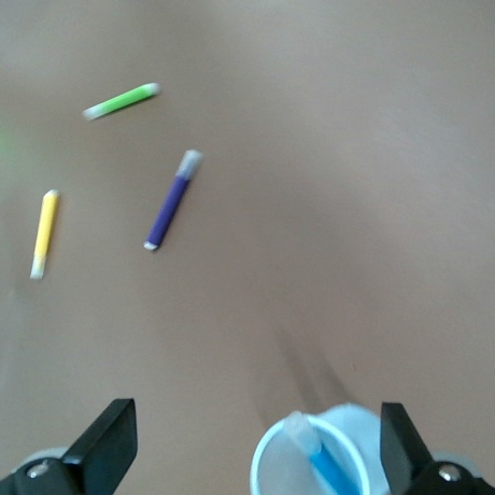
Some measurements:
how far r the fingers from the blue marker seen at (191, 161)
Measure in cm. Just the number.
40.7
